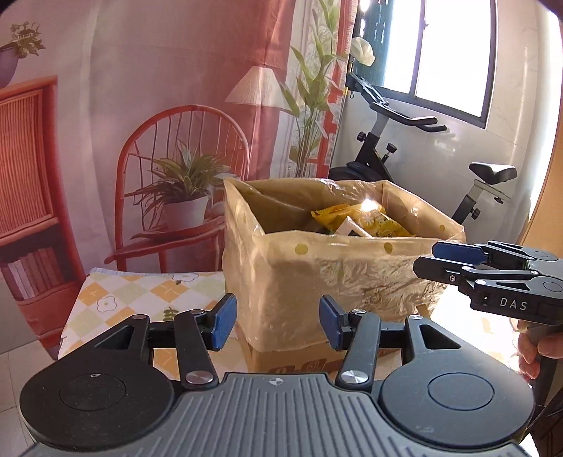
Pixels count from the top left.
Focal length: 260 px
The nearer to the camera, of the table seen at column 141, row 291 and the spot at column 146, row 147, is the table seen at column 141, row 291.
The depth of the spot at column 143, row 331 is 8.0 cm.
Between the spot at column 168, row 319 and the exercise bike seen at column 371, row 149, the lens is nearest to the spot at column 168, row 319.
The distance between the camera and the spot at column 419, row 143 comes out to 126.3 cm.
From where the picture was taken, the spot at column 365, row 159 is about 126.2 cm away.
